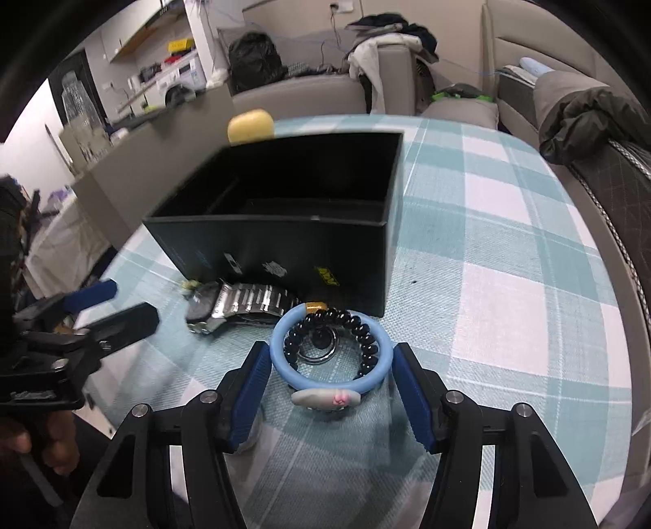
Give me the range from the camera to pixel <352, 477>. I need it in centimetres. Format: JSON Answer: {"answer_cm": 9.7}
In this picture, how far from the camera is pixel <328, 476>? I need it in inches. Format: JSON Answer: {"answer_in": 3.9}
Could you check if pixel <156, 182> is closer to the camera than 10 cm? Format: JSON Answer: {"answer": false}
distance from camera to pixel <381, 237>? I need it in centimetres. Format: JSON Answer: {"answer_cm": 10.0}
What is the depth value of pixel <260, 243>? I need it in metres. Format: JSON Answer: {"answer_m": 0.129}
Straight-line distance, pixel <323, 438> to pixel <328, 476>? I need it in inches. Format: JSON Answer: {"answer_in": 0.9}
